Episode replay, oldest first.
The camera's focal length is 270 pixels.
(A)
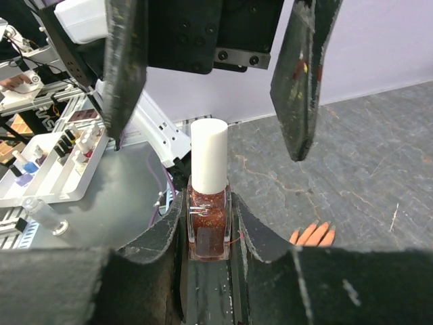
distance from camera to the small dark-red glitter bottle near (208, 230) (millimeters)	116
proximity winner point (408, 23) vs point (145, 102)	point (145, 102)
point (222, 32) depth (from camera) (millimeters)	155
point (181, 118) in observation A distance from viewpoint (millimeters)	836
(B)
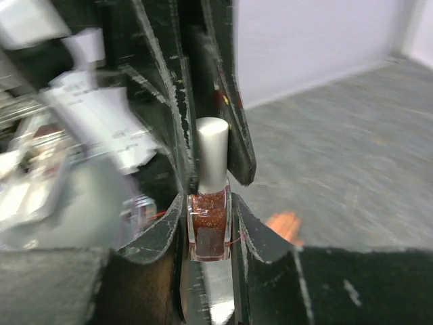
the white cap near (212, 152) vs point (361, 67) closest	white cap near (212, 152)
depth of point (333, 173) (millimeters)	557
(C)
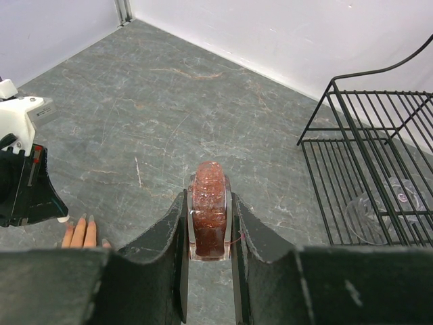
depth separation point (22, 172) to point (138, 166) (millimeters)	202
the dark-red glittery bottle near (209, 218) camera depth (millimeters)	115
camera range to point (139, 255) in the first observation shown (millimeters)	70
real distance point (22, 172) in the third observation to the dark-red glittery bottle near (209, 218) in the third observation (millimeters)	280
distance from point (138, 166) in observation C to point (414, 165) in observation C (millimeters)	551
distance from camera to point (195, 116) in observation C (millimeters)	575
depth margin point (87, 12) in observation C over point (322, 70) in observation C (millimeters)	126
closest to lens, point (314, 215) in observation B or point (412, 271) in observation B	point (412, 271) in observation B
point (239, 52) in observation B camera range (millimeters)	745
